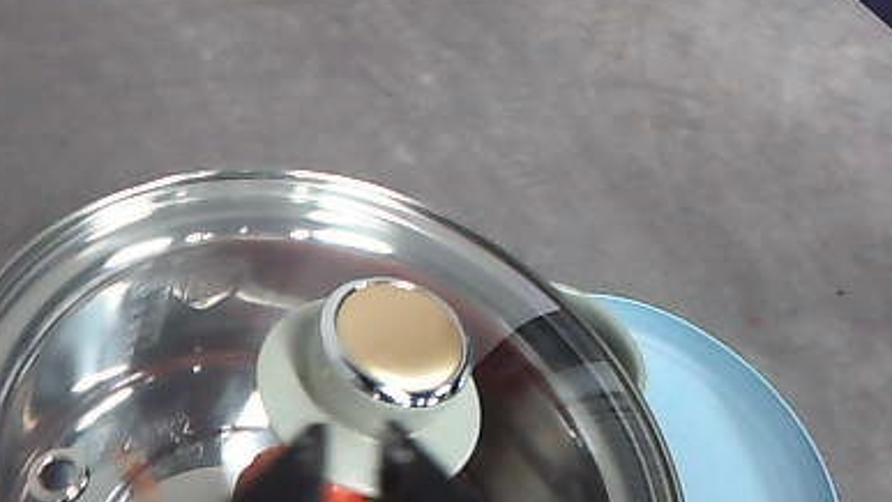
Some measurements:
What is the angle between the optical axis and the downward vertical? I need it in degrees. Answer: about 49°
